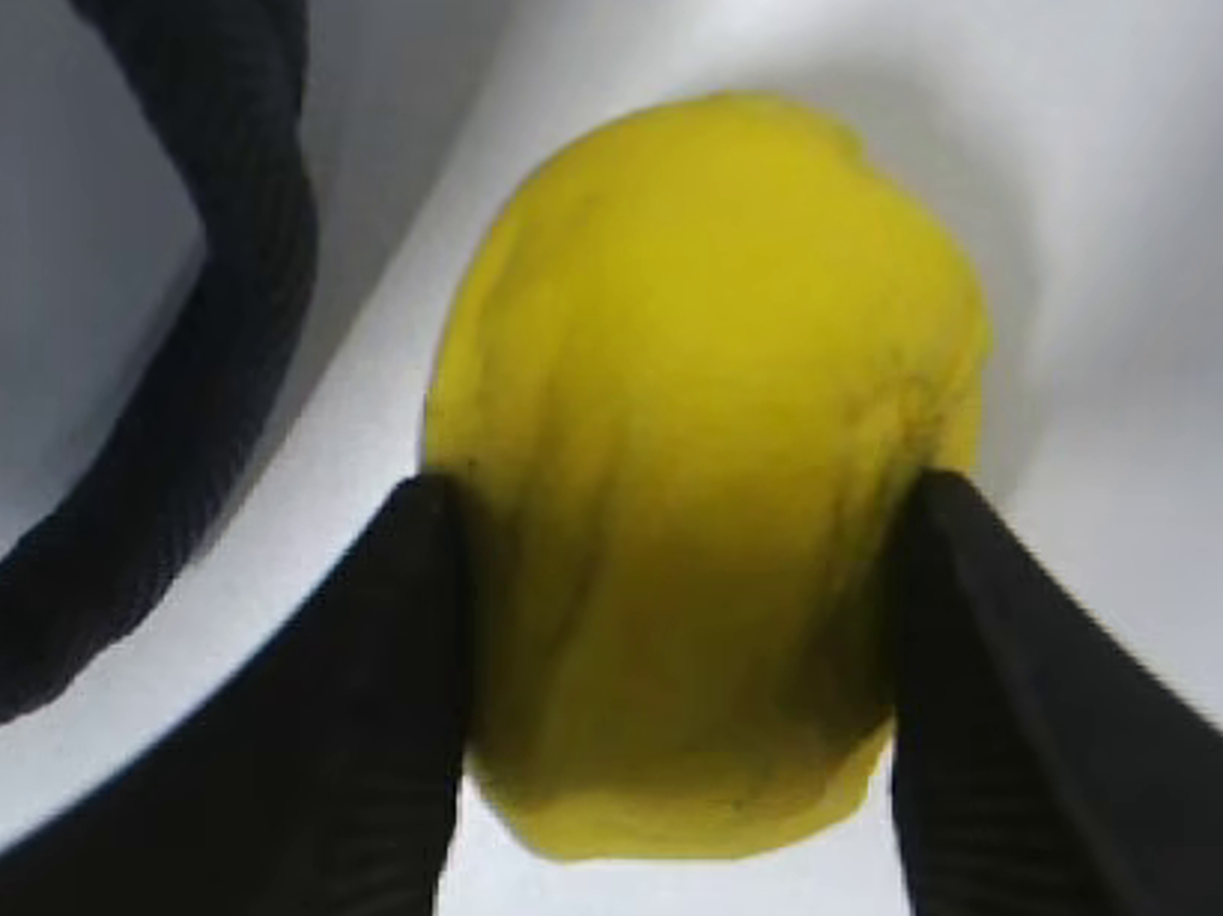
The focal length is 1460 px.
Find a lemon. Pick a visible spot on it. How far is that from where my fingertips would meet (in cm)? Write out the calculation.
Where the fingertips would meet: at (675, 574), depth ~ 12.1 cm
Lemon: at (696, 505), depth ~ 10.7 cm
Forward = object depth - fingertip depth = 10.7 - 12.1 = -1.4 cm
Right of the fingertips ~ 0.2 cm
Down from the fingertips ~ -0.8 cm
Straight-line distance = sqrt(forward**2 + right**2 + down**2) = sqrt((-1.4)**2 + 0.2**2 + (-0.8)**2) = 1.6 cm
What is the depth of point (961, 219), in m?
0.147
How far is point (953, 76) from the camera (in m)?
0.145
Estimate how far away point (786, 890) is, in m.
0.172
